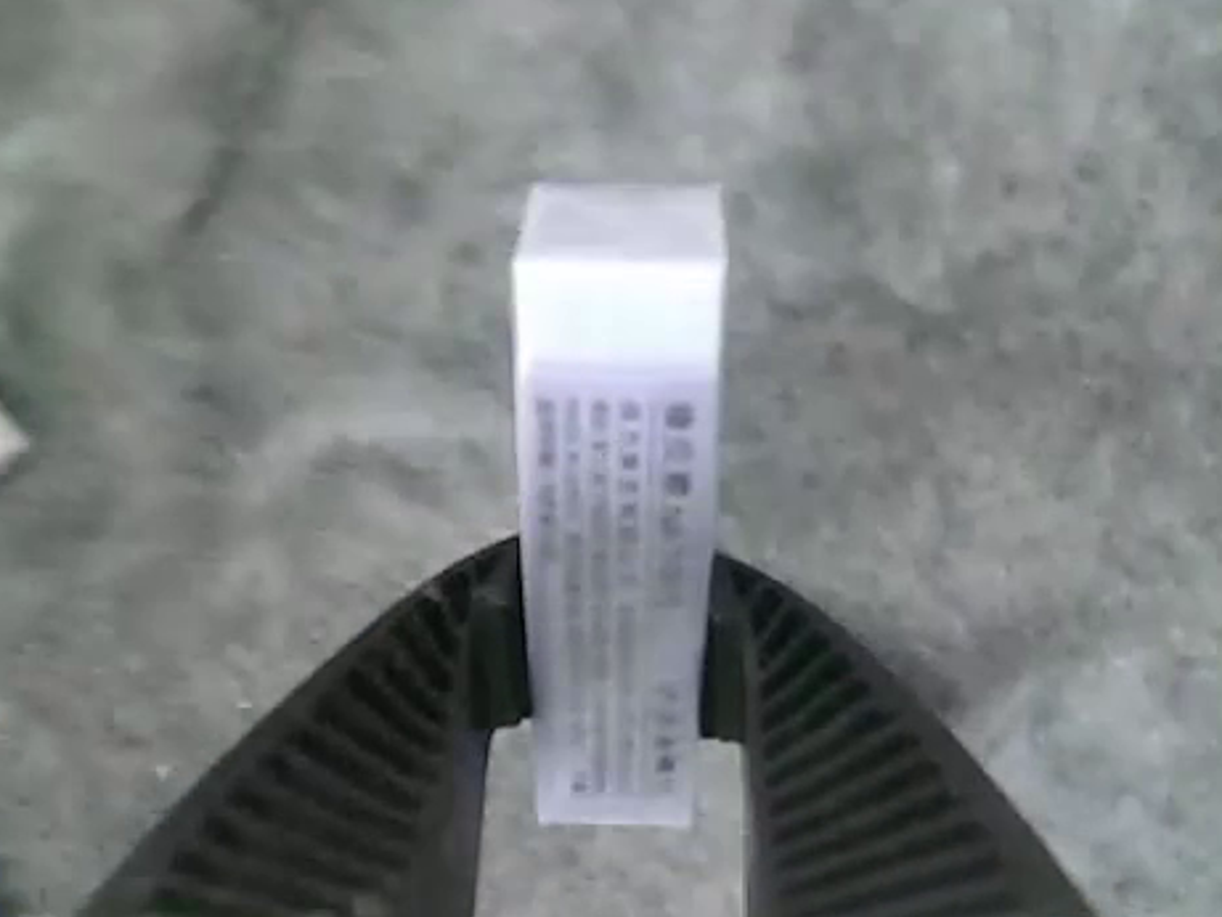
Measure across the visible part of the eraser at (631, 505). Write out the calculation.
True size: about 1.9 cm
Endpoints: (521, 503), (717, 507)
Size in the image = sqrt((717 - 521)^2 + (507 - 503)^2) = 196 px
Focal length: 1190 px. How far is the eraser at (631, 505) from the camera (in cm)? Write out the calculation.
Distance = focal length * true size / size in the image = 1190 * 1.9 / 196 = 11.5 cm
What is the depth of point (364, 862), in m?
0.09
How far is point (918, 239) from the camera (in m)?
0.14
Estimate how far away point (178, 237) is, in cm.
15.1
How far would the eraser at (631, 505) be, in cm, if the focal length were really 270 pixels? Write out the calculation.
Distance = focal length * true size / size in the image = 270 * 1.9 / 196 = 2.6 cm
